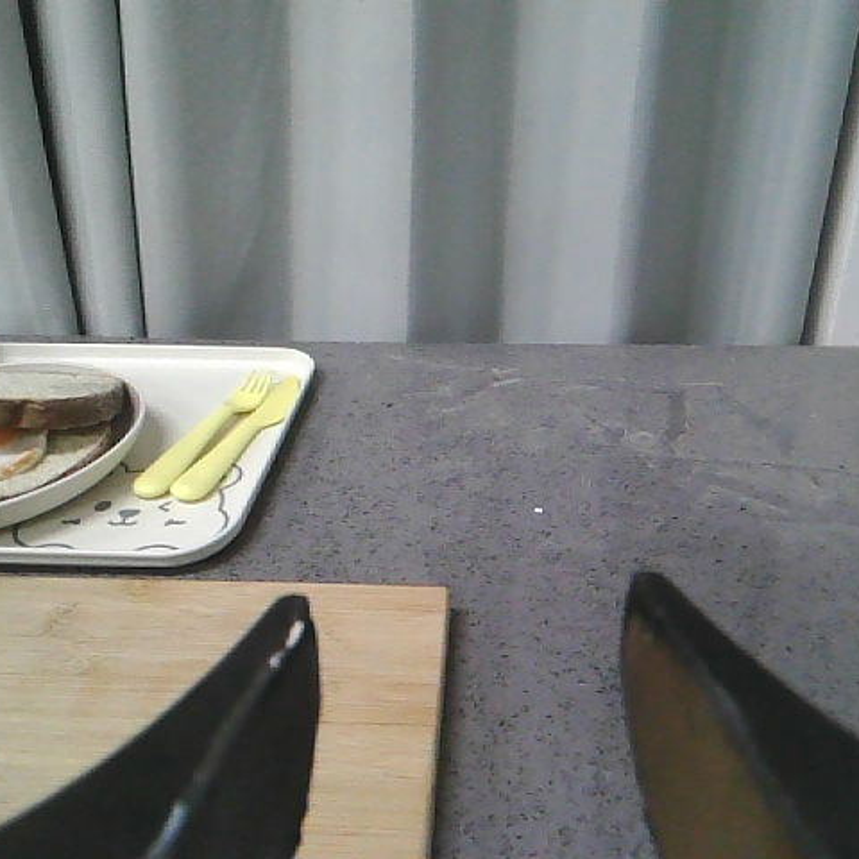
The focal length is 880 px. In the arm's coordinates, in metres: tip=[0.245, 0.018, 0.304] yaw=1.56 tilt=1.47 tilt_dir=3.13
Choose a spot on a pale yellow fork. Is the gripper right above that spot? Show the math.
Pale yellow fork: at (153, 484)
Going straight down, the gripper lands: below the picture
Gap right in the picture ≈ -0.188 m
Gap up in the picture ≈ 0.349 m
Picture right, in the arm's axes = (cos(yaw), sin(yaw)) = (cos(1.56), sin(1.56)) = (0.011, 1.000)
Picture up, in the arm's axes = (-sin(yaw), cos(yaw)) = (-1.000, 0.011)
Move = gap right × picture right + gap up × picture up = -0.188 × (0.011, 1.000) + 0.349 × (-1.000, 0.011) = (-0.351, -0.184) m
Goal = tip + move = (0.245, 0.018) + (-0.351, -0.184) = (-0.106, -0.166) m
Length of the move = √((-0.351)² + (-0.184)²) = 0.396 m
Lined up (within 0.02 m)? 0.396 ≥ 0.02, so no
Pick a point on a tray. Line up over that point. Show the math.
Tray: at (104, 528)
Going straight down, the gripper lands: below the picture
Gap right in the picture ≈ -0.202 m
Gap up in the picture ≈ 0.311 m
Picture right, in the arm's axes = (cos(yaw), sin(yaw)) = (cos(1.56), sin(1.56)) = (0.011, 1.000)
Picture up, in the arm's axes = (-sin(yaw), cos(yaw)) = (-1.000, 0.011)
Move = gap right × picture right + gap up × picture up = -0.202 × (0.011, 1.000) + 0.311 × (-1.000, 0.011) = (-0.313, -0.199) m
Goal = tip + move = (0.245, 0.018) + (-0.313, -0.199) = (-0.068, -0.181) m
Length of the move = √((-0.313)² + (-0.199)²) = 0.371 m
Lined up to begin with (within 0.02 m)? 0.371 ≥ 0.02, so no
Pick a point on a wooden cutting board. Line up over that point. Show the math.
Wooden cutting board: at (25, 675)
Going straight down, the gripper lands: below the picture
Gap right in the picture ≈ -0.187 m
Gap up in the picture ≈ 0.187 m
Picture right, in the arm's axes = (cos(yaw), sin(yaw)) = (cos(1.56), sin(1.56)) = (0.011, 1.000)
Picture up, in the arm's axes = (-sin(yaw), cos(yaw)) = (-1.000, 0.011)
Move = gap right × picture right + gap up × picture up = -0.187 × (0.011, 1.000) + 0.187 × (-1.000, 0.011) = (-0.189, -0.185) m
Goal = tip + move = (0.245, 0.018) + (-0.189, -0.185) = (0.056, -0.167) m
Length of the move = √((-0.189)² + (-0.185)²) = 0.264 m
Lined up to begin with (within 0.02 m)? 0.264 ≥ 0.02, so no
